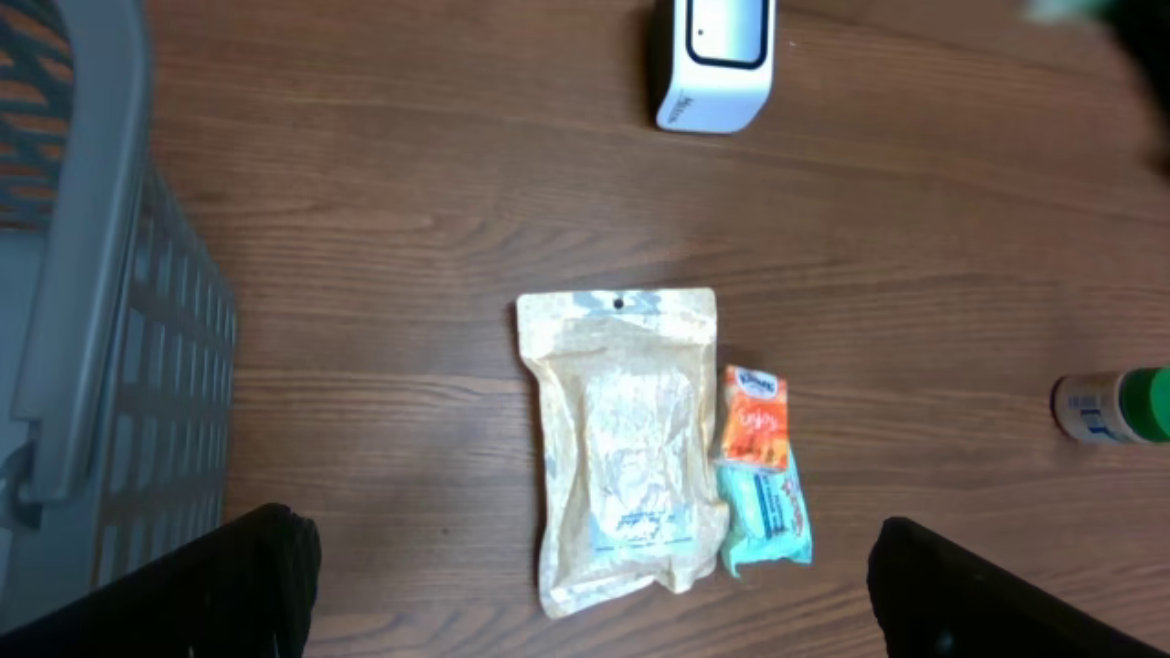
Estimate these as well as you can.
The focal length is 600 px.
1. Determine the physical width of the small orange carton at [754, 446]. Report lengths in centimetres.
About 4.6 cm across.
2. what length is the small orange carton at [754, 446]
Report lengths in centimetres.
around 7.2 cm
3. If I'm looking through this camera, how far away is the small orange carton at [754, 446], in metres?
Maybe 0.436 m.
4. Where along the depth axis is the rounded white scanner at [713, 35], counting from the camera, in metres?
0.467 m from the camera.
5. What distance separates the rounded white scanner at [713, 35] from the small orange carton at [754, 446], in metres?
Looks like 0.321 m.
